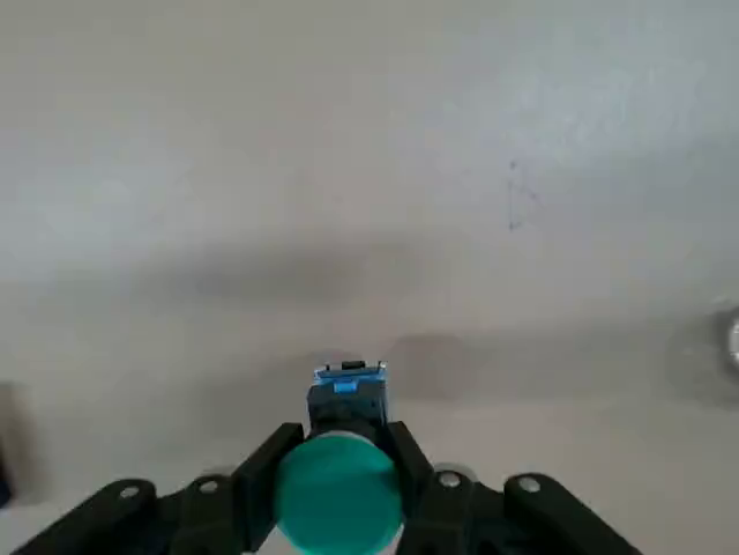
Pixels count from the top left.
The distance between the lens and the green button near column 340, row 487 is 11.7 centimeters.
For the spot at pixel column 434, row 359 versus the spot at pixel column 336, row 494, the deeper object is the spot at pixel column 434, row 359.
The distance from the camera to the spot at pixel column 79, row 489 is 26.7 centimeters.
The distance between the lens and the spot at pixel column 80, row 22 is 21.8 centimeters.
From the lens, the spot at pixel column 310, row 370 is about 24.2 centimeters away.
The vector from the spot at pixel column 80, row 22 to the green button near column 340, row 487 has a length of 24.7 centimeters.
